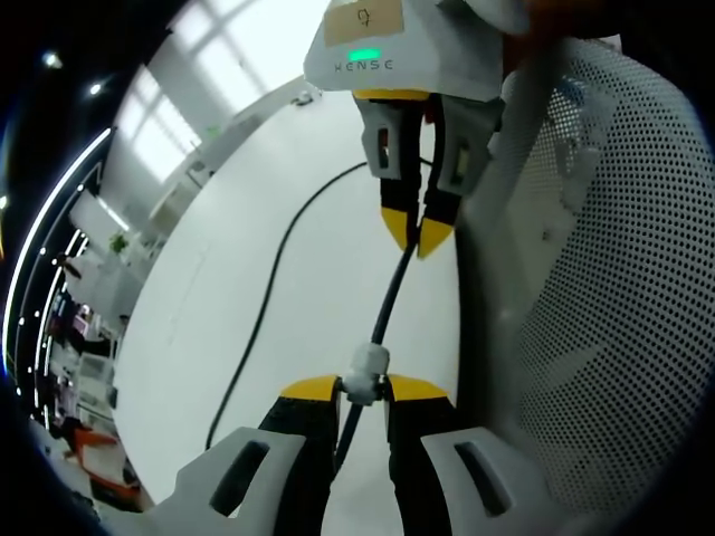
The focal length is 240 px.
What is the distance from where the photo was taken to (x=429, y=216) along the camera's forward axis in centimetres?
14.2

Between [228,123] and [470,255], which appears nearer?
[470,255]

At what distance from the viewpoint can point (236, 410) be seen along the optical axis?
23.9 cm

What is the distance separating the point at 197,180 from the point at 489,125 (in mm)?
3649

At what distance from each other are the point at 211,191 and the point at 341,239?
2.997ft

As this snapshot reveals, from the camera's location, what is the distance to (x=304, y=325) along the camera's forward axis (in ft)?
0.898

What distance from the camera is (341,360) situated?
232mm

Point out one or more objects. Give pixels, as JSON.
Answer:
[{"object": "cable gland", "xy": [365, 372]}]

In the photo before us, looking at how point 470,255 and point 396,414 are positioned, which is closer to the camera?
point 396,414

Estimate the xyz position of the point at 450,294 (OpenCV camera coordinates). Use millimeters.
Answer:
(90, 24, 225)

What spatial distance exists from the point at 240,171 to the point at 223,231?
0.439 metres

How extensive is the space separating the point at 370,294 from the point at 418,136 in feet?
0.577

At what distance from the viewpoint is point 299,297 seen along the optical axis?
0.302 meters

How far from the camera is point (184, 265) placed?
1.828 ft

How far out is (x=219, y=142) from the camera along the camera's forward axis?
4.006 ft

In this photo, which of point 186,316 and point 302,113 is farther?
point 302,113

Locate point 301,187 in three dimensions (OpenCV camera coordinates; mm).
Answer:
(-130, -180, 477)

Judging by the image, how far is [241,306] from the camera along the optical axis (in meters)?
0.341
